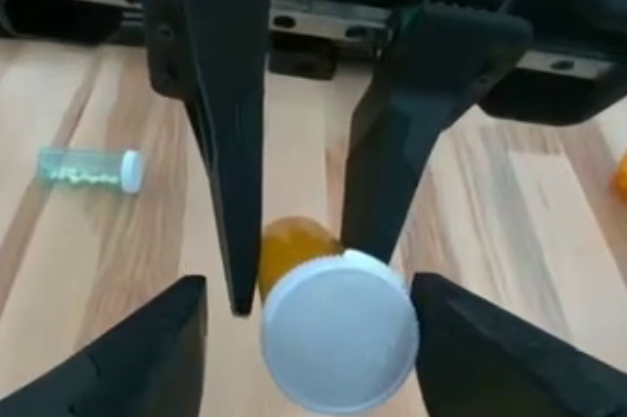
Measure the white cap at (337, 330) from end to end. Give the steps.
True size: about 2.6 cm
Edge pixels: (321, 257), (356, 414)
Size in the image = sqrt((356 - 321)^2 + (414 - 257)^2) = 161 px
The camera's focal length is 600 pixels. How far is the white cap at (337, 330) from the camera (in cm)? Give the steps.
Distance = focal length * true size / size in the image = 600 * 2.6 / 161 = 9.7 cm
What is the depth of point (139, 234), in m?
0.367
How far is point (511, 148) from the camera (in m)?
0.436
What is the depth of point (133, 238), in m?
0.364
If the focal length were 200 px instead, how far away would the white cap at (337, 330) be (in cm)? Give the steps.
Distance = focal length * true size / size in the image = 200 * 2.6 / 161 = 3.2 cm
